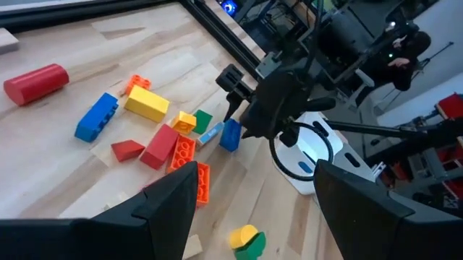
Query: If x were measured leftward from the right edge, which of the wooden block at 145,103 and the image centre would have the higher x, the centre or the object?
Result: the object
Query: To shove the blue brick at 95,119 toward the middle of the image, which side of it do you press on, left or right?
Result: left
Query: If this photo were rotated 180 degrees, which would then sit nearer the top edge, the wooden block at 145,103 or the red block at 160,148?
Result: the red block
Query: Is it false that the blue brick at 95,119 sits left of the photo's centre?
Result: no
